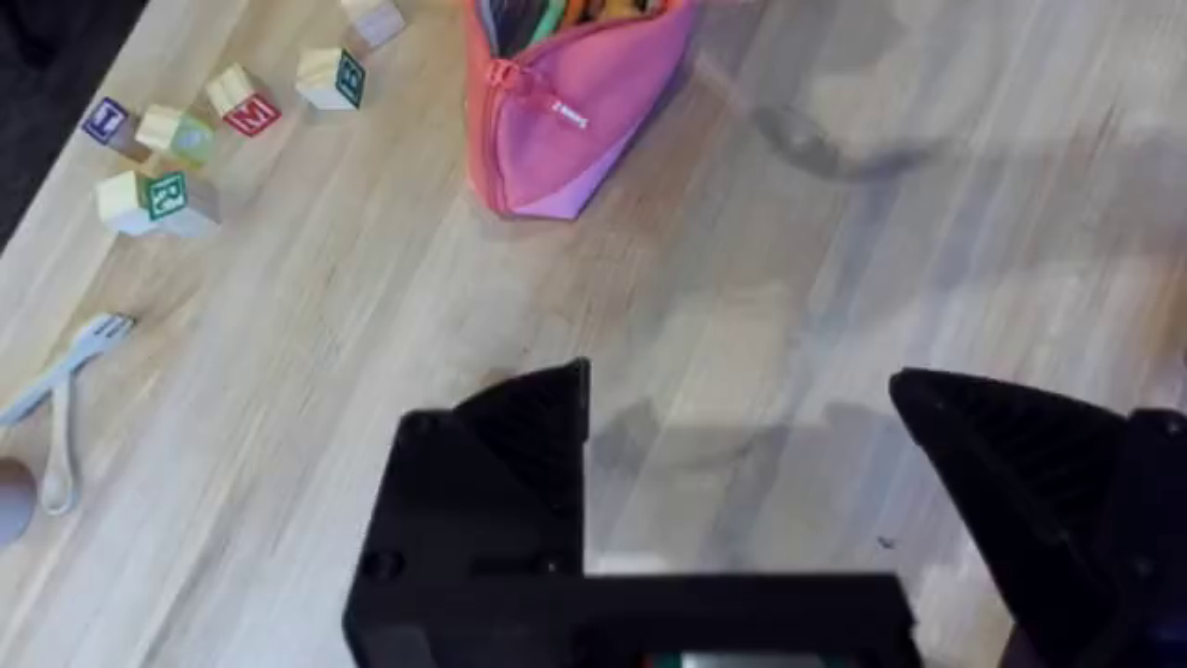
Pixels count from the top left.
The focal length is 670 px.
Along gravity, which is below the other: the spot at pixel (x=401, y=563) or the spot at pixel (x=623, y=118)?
The spot at pixel (x=623, y=118).
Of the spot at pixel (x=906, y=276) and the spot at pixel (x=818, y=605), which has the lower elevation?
The spot at pixel (x=906, y=276).
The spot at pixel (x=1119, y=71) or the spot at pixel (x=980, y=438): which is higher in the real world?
The spot at pixel (x=980, y=438).
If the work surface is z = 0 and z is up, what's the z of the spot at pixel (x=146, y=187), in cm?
~2.9 centimeters.
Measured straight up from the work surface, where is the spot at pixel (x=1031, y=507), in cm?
~24.9 centimeters.
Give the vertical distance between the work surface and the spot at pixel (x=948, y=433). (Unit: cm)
~22.6 centimeters.
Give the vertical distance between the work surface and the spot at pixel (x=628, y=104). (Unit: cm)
~4.2 centimeters.
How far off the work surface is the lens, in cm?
~38.4 centimeters.
